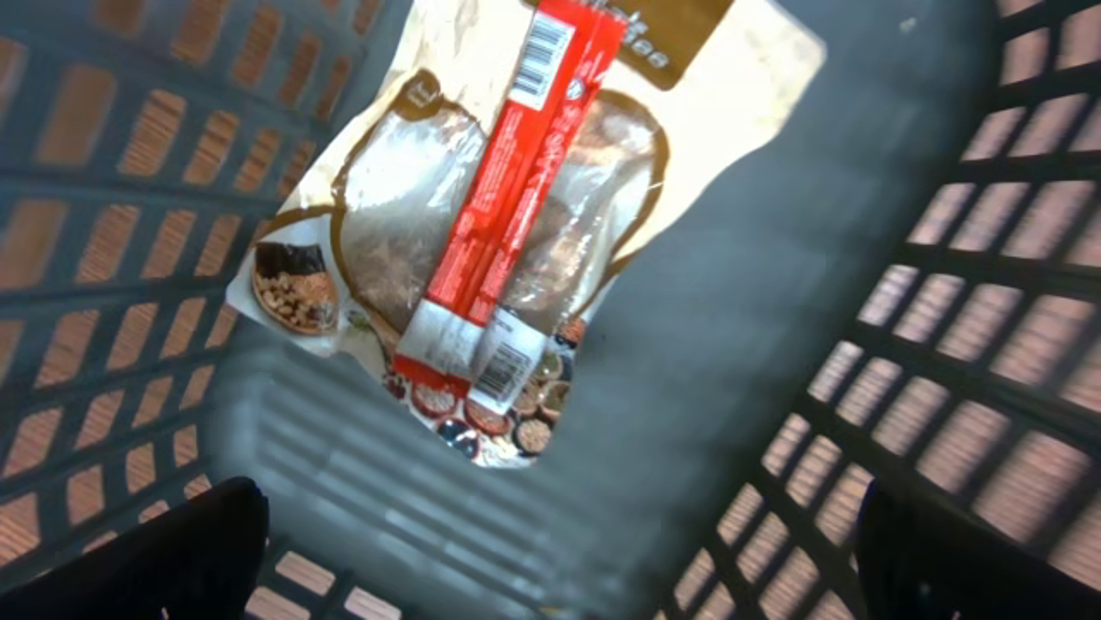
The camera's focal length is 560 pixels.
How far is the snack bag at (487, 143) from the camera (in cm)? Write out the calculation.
True size ≈ 12.7 cm
Edge pixels: (388, 77), (643, 247)
Size in pixels = sqrt((643 - 388)^2 + (247 - 77)^2) = 306 px
Depth = focal length * true size / size in pixels = 560 * 12.7 / 306 = 23.2 cm
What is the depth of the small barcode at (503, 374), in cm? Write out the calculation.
True size ≈ 2.2 cm
Edge pixels: (491, 396), (517, 352)
Size in pixels = sqrt((517 - 491)^2 + (396 - 352)^2) = 51 px
Depth = focal length * true size / size in pixels = 560 * 2.2 / 51 = 24.2 cm
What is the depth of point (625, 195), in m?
0.22
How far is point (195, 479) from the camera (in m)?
0.26
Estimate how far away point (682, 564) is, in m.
0.26
